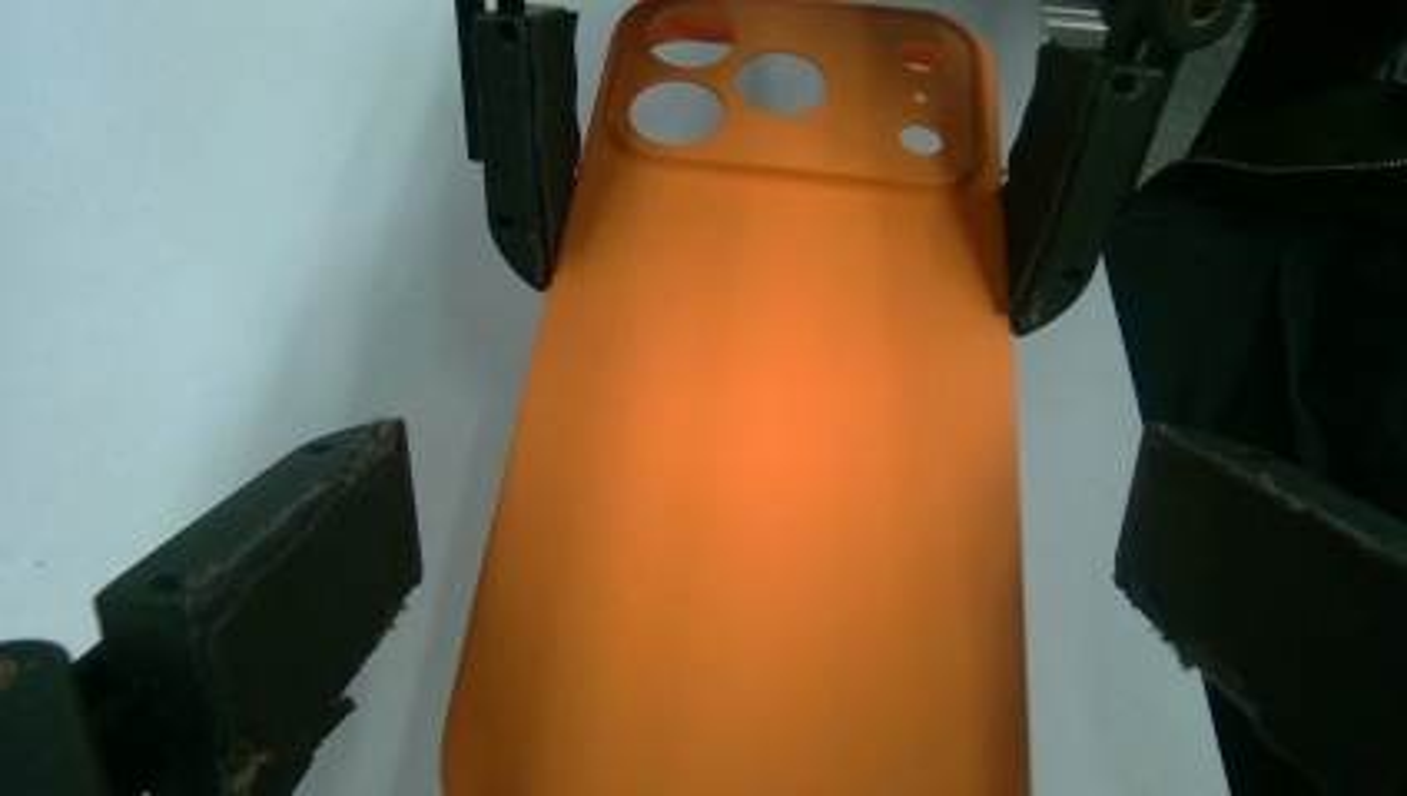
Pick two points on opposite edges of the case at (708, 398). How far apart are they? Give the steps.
Physical span ≈ 6.4 cm
Edge pixels: (525, 398), (1013, 398)
Span in pixels = 1013 - 525 = 488 px
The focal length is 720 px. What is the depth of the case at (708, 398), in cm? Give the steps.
Depth = focal length · physical span / span in pixels = 720 · 6.4 / 488 = 9.4 cm
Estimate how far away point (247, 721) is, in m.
0.065
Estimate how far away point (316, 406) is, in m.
0.176
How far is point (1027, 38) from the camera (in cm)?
24.6
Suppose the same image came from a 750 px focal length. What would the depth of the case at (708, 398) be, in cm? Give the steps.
Depth = focal length · physical span / span in pixels = 750 · 6.4 / 488 = 9.8 cm
